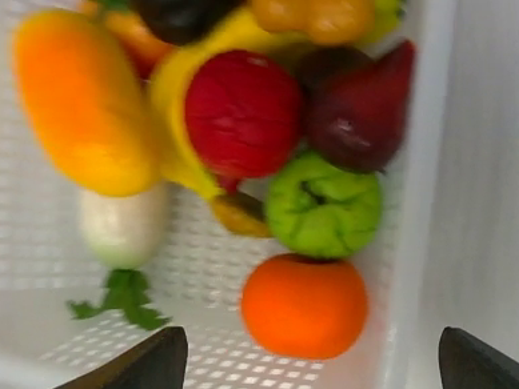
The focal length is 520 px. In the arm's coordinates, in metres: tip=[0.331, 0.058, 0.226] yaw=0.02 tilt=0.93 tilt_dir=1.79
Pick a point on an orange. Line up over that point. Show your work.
Orange: pixel (303, 303)
Spot straight below the gripper: (376, 317)
Offset right in the picture ~ -0.040 m
Offset up in the picture ~ 0.007 m
Picture right, in the arm's axes = (cos(yaw), sin(yaw)) = (cos(0.02), sin(0.02)) = (1.000, 0.020)
Picture up, in the arm's axes = (-sin(yaw), cos(yaw)) = (-0.020, 1.000)
Move = offset right * picture right + offset up * picture up = -0.040 * (1.000, 0.020) + 0.007 * (-0.020, 1.000) = (-0.040, 0.006) m
New position = tip + move = (0.331, 0.058) + (-0.040, 0.006) = (0.291, 0.064) m
Length of the move = sqrt((-0.040)**2 + 0.006**2) = 0.040 m
Already lined up (within 0.02 m)? 0.040 >= 0.02, so no
